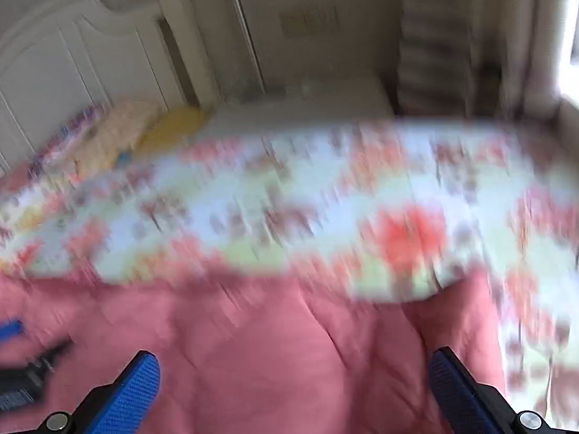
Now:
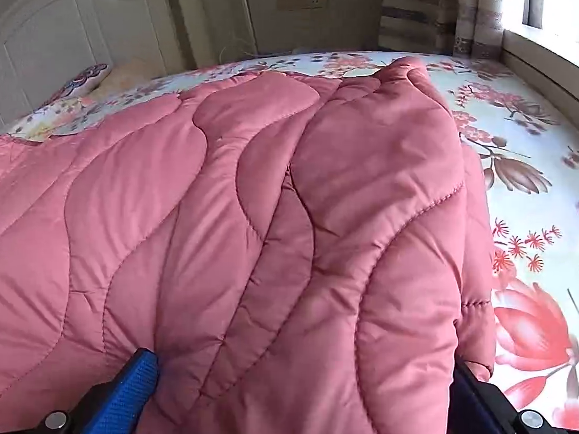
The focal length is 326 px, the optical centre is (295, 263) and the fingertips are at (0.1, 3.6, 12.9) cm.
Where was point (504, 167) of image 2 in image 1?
[561, 390]
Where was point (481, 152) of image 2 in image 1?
[539, 368]
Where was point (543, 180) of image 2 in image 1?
out of view
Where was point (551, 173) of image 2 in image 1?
out of view
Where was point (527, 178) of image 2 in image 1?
out of view
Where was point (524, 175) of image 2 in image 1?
out of view
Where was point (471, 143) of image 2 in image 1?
[531, 350]
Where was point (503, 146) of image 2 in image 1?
[565, 340]
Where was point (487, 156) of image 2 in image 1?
[545, 374]
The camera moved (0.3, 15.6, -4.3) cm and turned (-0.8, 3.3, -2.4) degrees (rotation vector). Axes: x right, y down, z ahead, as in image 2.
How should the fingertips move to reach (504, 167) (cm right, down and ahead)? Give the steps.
Same point in image 1: (561, 390)
Lens distortion: too large to triangulate
Estimated depth ≈ 19.8 cm
Right of the camera ≈ 15.6 cm
Down from the camera ≈ -7.2 cm
Offset = (right, down, depth) − fingertips = (15.6, -7.2, 19.8) − (0.1, 3.6, 12.9) = (15.5, -10.8, 6.9) cm
Between the fingers? no
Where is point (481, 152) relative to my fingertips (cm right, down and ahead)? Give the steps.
Same point in image 1: (539, 368)
Lens distortion: too large to triangulate
Estimated depth ≈ 21.1 cm
Right of the camera ≈ 14.3 cm
Down from the camera ≈ -8.6 cm
Offset = (right, down, depth) − fingertips = (14.3, -8.6, 21.1) − (0.1, 3.6, 12.9) = (14.2, -12.2, 8.2) cm
Between the fingers? no
